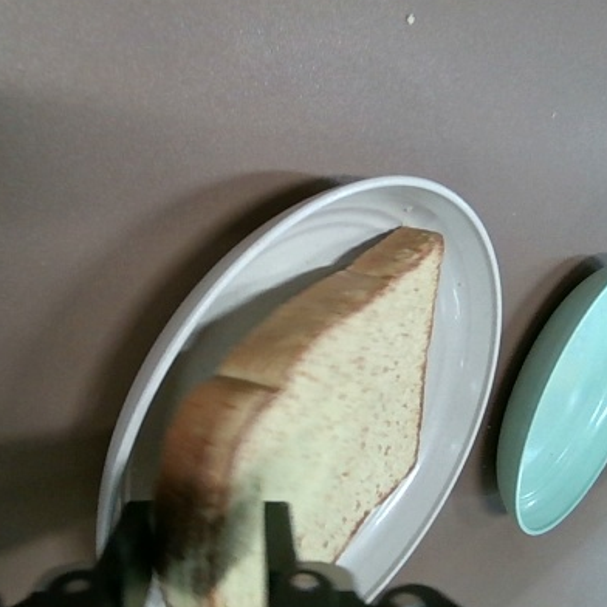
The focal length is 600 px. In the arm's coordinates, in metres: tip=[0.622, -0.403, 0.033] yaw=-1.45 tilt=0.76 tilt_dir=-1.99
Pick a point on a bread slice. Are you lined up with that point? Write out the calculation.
Bread slice: pixel (341, 397)
Spot straight below the gripper: (207, 535)
Gap right in the picture ≈ 0.053 m
Gap up in the picture ≈ 0.021 m
Picture right, in the arm's axes = (cos(yaw), sin(yaw)) = (cos(-1.45), sin(-1.45)) = (0.121, -0.993)
Picture up, in the arm's axes = (-sin(yaw), cos(yaw)) = (0.993, 0.121)
Move = gap right × picture right + gap up × picture up = 0.053 × (0.121, -0.993) + 0.021 × (0.993, 0.121) = (0.027, -0.050) m
Goal = tip + move = (0.622, -0.403) + (0.027, -0.050) = (0.649, -0.453) m
Distance to move = √(0.027² + (-0.050)²) = 0.057 m
Lined up (within 0.02 m)? 0.057 ≥ 0.02, so no
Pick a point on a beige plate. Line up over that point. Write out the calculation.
Beige plate: pixel (473, 350)
Spot straight below the gripper: (207, 535)
Gap right in the picture ≈ 0.169 m
Gap up in the picture ≈ -0.016 m, after correcting for the viewing angle (in raw pixels, the point is above the landing spot)
Picture right, in the arm's axes = (cos(yaw), sin(yaw)) = (cos(-1.45), sin(-1.45)) = (0.121, -0.993)
Picture up, in the arm's axes = (-sin(yaw), cos(yaw)) = (0.993, 0.121)
Move = gap right × picture right + gap up × picture up = 0.169 × (0.121, -0.993) + (-0.016) × (0.993, 0.121) = (0.005, -0.170) m
Goal = tip + move = (0.622, -0.403) + (0.005, -0.170) = (0.627, -0.573) m
Distance to move = √(0.005² + (-0.170)²) = 0.170 m
Lined up before the move (within 0.02 m)? 0.170 ≥ 0.02, so no
